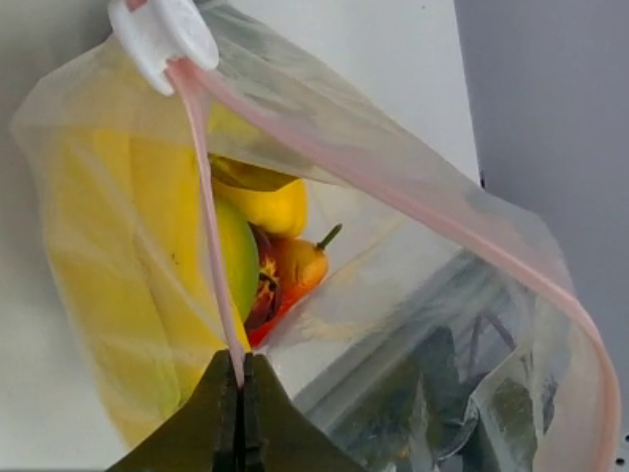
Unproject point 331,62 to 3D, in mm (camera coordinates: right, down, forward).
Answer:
(12, -134, 496)

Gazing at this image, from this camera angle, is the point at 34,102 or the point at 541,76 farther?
the point at 541,76

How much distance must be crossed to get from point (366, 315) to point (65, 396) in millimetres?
274

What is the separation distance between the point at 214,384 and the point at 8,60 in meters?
0.251

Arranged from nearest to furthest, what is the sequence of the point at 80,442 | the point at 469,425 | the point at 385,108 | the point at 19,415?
1. the point at 19,415
2. the point at 80,442
3. the point at 469,425
4. the point at 385,108

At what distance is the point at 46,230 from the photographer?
302mm

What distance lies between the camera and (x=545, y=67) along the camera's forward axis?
70.2 cm

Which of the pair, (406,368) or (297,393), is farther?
(406,368)

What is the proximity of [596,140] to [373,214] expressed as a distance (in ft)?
1.042

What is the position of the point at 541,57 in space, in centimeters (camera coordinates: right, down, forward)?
(24.0, -18.9, 70.0)

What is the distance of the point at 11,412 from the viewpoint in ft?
0.958

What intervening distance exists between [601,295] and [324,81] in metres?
0.473

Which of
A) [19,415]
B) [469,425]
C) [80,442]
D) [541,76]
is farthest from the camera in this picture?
[541,76]

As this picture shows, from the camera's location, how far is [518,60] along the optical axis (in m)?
0.715

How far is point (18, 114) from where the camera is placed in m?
0.296

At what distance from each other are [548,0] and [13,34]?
560 millimetres

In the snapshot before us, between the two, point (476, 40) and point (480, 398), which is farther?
point (476, 40)

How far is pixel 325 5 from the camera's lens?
488 millimetres

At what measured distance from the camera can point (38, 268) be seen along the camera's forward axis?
305 mm

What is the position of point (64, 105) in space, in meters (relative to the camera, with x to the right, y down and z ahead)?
(-0.120, -0.063, 0.290)

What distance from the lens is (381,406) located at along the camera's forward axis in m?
0.515

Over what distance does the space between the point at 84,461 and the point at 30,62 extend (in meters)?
0.214

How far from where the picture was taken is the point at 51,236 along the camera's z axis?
0.299 meters
